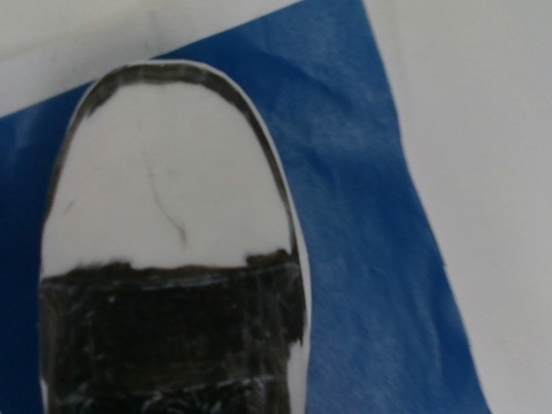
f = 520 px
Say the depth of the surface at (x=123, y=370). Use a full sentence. The distance from the camera to the surface at (x=123, y=370) is 0.086 m.
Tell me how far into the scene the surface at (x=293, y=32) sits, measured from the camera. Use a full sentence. The surface at (x=293, y=32) lies at roughly 0.125 m from the camera.
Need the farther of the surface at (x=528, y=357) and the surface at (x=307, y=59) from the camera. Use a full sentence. Of the surface at (x=528, y=357) and the surface at (x=307, y=59), the more remote from the camera is the surface at (x=528, y=357).
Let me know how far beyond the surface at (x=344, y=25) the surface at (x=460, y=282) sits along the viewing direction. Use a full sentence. The additional distance from the camera to the surface at (x=460, y=282), beyond the surface at (x=344, y=25), is 0.021 m.
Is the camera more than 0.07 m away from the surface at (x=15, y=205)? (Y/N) Y.
